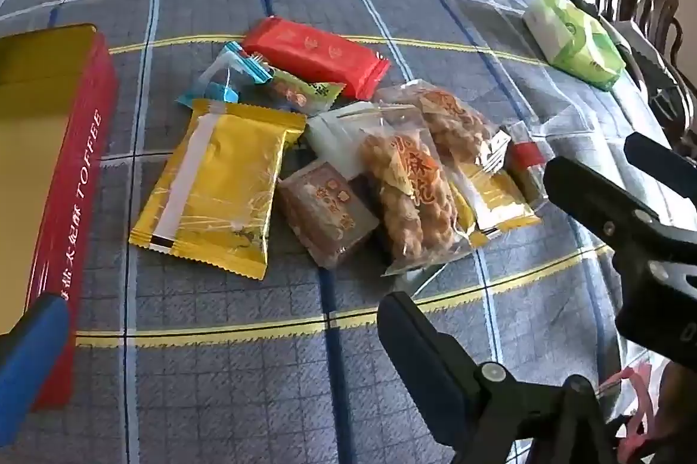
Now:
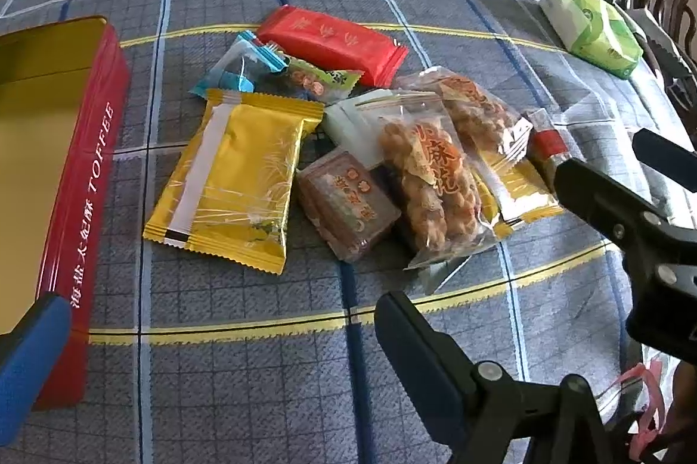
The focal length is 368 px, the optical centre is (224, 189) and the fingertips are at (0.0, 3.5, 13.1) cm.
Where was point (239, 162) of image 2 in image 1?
[223, 171]
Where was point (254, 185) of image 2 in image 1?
[237, 194]
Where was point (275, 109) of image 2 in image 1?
[258, 120]
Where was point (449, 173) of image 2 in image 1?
[426, 184]
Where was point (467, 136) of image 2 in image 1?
[445, 148]
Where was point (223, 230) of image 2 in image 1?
[207, 237]
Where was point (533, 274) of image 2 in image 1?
[510, 281]
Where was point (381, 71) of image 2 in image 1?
[363, 83]
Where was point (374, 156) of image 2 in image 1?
[354, 167]
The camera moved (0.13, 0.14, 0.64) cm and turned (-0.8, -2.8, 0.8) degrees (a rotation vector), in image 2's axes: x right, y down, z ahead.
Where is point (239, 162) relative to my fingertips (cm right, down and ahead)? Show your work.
In image 1: (223, 171)
Lens distortion: small
Corrected for the turn = (223, 171) rotated by (0.8, 2.8, -0.8) degrees = (241, 166)
Parallax in y = 166 - 162 = 4 px, too small to triangulate
Depth by eye ~ 19.1 cm
Right of the camera = (x - centre x) * depth / focal length = (239 - 224) * 19.1 / 368 = 0.8 cm
Down from the camera = (y - centre y) * depth / focal length = (162 - 189) * 19.1 / 368 = -1.4 cm
Offset = (right, down, depth) - fingertips = (0.8, -1.4, 19.1) - (0.0, 3.5, 13.1) = (0.8, -4.9, 6.0) cm
If I closed now, would that point be between the fingertips? no
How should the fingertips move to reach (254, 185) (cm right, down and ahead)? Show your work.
In image 1: (237, 194)
Lens distortion: small
Corrected for the turn = (237, 194) rotated by (0.8, 2.8, -0.8) degrees = (255, 189)
Parallax in y = 189 - 185 = 4 px, too small to triangulate
Depth by eye ~ 18.4 cm
Right of the camera = (x - centre x) * depth / focal length = (254 - 224) * 18.4 / 368 = 1.5 cm
Down from the camera = (y - centre y) * depth / focal length = (185 - 189) * 18.4 / 368 = -0.2 cm
Offset = (right, down, depth) - fingertips = (1.5, -0.2, 18.4) - (0.0, 3.5, 13.1) = (1.5, -3.7, 5.3) cm
If I closed now, would that point be between the fingertips? no
